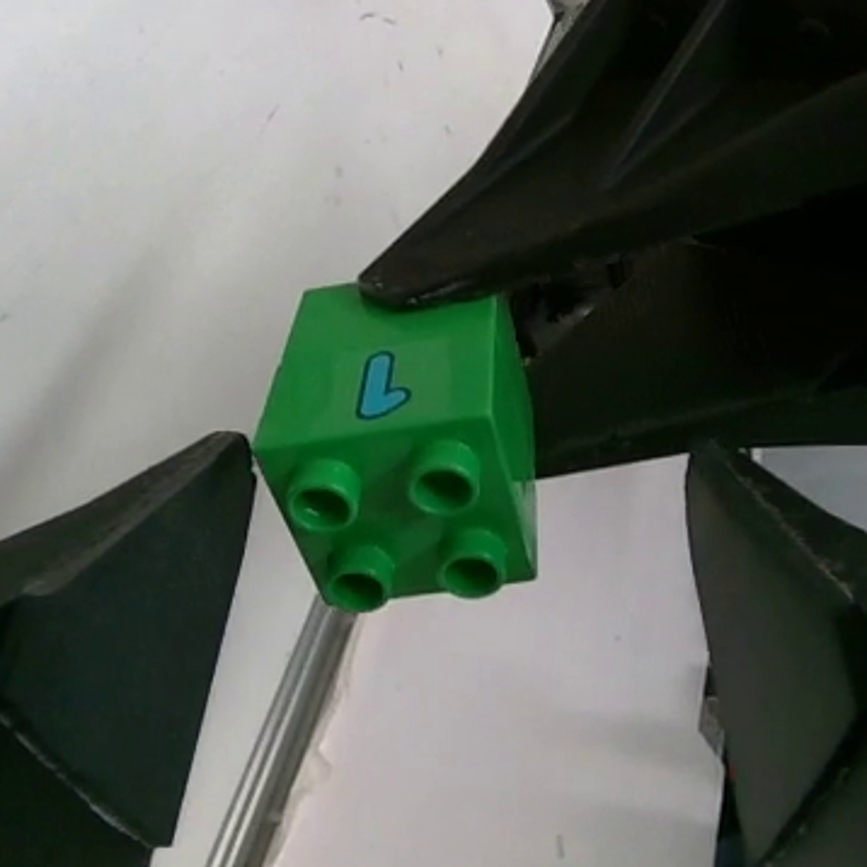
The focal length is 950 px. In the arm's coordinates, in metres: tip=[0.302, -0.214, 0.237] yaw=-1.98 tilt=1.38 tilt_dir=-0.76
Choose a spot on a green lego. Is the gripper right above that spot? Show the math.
Green lego: pixel (395, 432)
Spot straight below the gripper: (463, 457)
Offset right in the image: about -0.032 m
Offset up in the image: about -0.003 m
Image right, in the arm's axes = (cos(yaw), sin(yaw)) = (cos(-1.98), sin(-1.98)) = (-0.398, -0.917)
Image up, in the arm's axes = (-sin(yaw), cos(yaw)) = (0.917, -0.398)
Move = offset right * image right + offset up * image up = -0.032 * (-0.398, -0.917) + (-0.003) * (0.917, -0.398) = (0.010, 0.031) m
New position = tip + move = (0.302, -0.214) + (0.010, 0.031) = (0.312, -0.183) m
Distance to move = sqrt(0.010^2 + 0.031^2) = 0.033 m
Lined up (within 0.02 m)? 0.033 >= 0.02, so no
